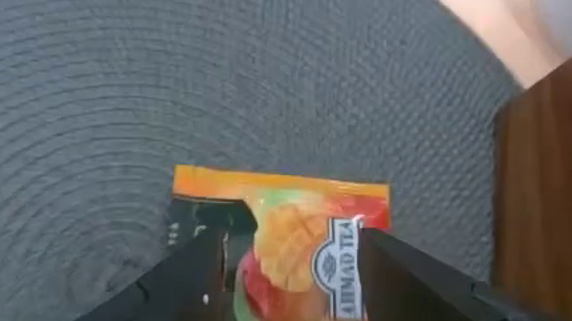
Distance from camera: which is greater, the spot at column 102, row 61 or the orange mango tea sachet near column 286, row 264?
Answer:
The spot at column 102, row 61.
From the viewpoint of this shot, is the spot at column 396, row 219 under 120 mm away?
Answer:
No.
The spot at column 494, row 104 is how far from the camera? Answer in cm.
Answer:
19.5 cm.
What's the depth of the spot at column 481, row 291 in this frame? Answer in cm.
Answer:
7.3 cm.
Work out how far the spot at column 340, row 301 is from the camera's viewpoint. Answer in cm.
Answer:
13.7 cm.
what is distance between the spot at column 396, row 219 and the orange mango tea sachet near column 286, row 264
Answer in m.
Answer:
0.047 m.
